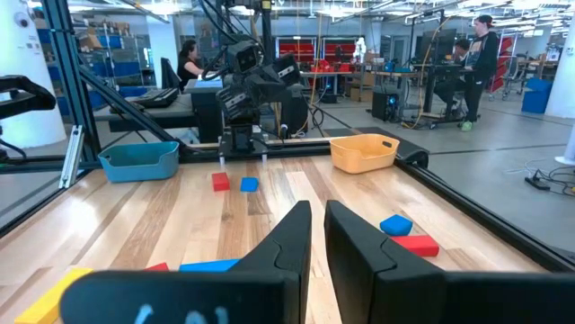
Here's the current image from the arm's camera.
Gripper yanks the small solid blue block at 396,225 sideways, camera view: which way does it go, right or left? left
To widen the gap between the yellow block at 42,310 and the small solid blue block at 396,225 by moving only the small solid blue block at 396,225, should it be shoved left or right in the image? right
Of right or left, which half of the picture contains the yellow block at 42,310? left
